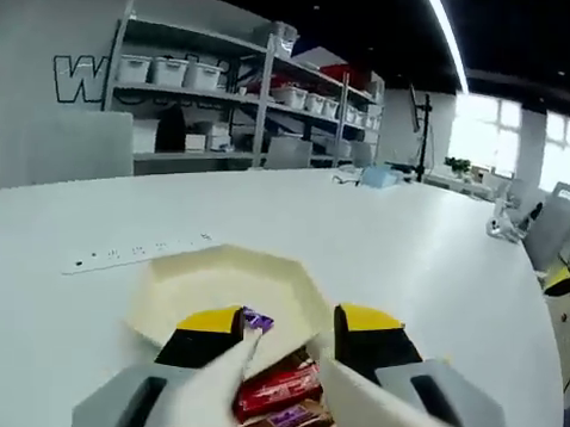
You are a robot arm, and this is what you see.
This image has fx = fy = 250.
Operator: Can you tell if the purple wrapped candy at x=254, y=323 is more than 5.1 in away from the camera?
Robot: yes
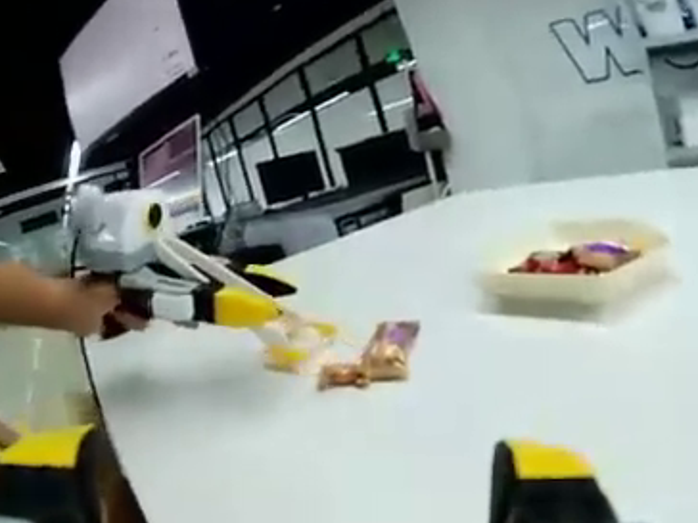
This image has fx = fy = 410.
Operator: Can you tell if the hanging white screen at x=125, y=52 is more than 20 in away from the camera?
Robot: yes
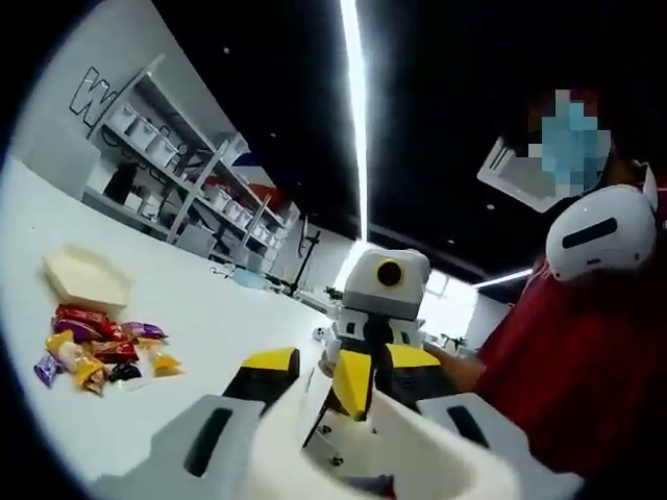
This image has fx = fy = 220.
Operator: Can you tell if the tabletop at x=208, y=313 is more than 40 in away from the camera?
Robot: no
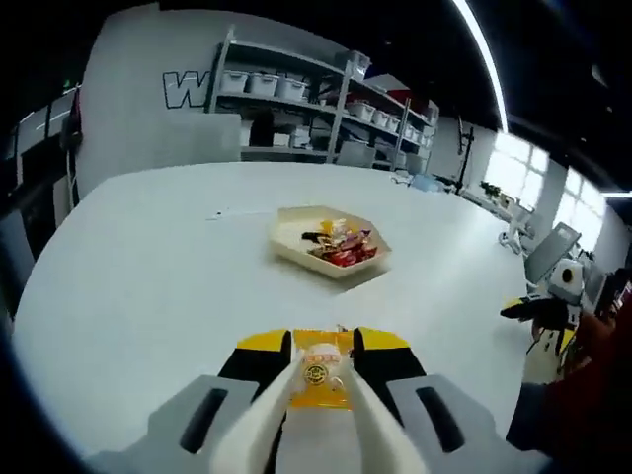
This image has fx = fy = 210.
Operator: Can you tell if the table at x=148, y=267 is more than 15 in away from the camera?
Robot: no
